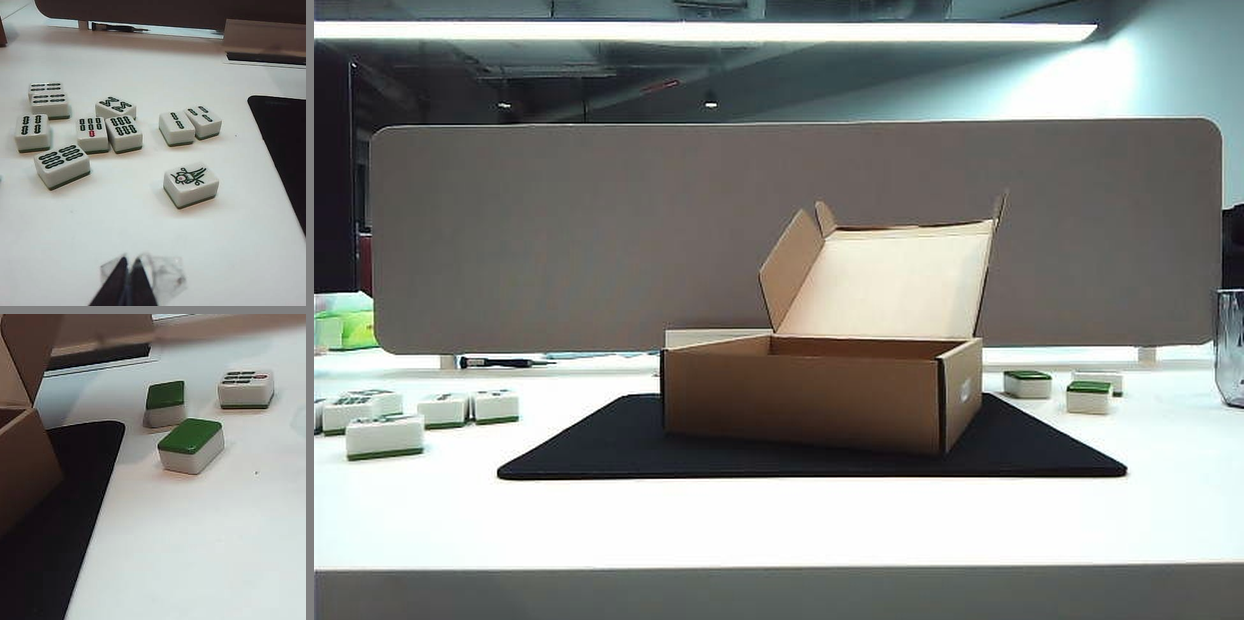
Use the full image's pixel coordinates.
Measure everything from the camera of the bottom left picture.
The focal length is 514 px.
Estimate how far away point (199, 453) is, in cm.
37.4
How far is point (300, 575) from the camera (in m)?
0.282
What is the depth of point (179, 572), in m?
0.297
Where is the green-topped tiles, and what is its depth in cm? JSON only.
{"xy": [191, 445], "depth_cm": 37.3}
